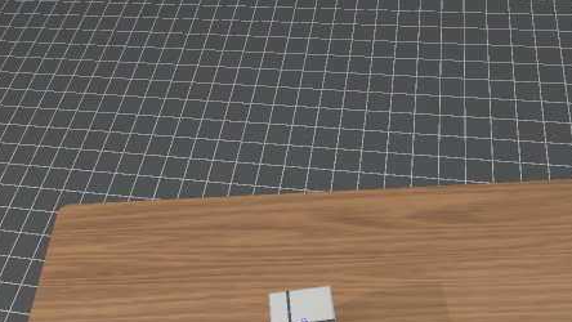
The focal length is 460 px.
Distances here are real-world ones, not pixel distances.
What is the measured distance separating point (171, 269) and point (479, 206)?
22.7 cm

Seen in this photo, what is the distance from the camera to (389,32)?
1.392 ft

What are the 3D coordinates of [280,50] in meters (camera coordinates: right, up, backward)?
(-0.005, 0.101, -0.430)

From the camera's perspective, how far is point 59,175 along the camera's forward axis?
38.8 centimetres

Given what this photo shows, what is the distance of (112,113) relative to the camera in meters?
0.416

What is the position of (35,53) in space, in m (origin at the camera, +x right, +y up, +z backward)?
(-0.246, 0.105, -0.470)

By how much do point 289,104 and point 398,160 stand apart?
10.6cm

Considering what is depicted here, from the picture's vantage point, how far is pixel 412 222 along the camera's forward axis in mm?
325

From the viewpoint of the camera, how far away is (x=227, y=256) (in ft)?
1.084

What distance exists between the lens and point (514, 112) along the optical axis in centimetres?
36.3

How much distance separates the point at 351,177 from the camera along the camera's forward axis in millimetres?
352

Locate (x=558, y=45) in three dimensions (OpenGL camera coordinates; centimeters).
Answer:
(23.4, 9.9, -39.2)

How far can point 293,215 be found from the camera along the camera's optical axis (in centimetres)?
34.1

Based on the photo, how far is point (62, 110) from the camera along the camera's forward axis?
0.426 metres
